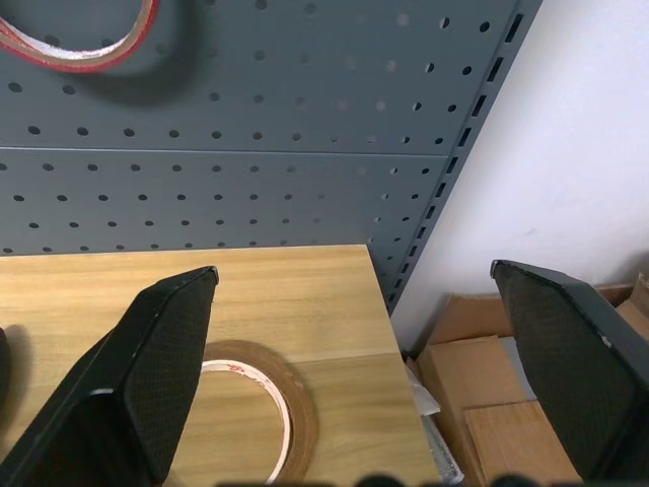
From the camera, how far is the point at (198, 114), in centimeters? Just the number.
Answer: 22.5
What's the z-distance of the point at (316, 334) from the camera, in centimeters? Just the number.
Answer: 28.5
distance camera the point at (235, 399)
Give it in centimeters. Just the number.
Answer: 24.4
